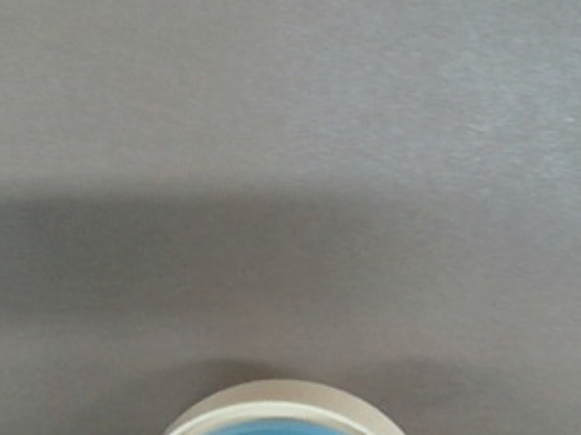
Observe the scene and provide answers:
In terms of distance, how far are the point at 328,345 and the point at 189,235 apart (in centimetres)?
4.1

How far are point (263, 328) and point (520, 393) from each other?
63mm

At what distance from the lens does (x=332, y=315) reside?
19.0cm

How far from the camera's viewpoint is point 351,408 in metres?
0.151

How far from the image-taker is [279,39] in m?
0.188

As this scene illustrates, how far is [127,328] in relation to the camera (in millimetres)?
193

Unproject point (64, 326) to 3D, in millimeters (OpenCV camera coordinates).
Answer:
(-53, 26, 194)

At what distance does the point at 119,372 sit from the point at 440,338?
0.076m

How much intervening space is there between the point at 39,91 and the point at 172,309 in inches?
2.31

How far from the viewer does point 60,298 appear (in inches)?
7.63

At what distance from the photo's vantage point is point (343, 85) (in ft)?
0.615

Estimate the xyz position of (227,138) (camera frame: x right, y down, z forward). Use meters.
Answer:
(-0.014, -0.018, 0.190)

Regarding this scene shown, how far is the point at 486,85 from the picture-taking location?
7.30 inches

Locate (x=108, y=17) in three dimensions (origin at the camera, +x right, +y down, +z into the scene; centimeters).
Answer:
(-4.1, -4.5, 19.0)

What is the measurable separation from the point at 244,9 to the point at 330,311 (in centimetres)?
7.2

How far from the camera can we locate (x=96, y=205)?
192mm

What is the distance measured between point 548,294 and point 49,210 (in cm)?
11.8

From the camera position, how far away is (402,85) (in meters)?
0.187
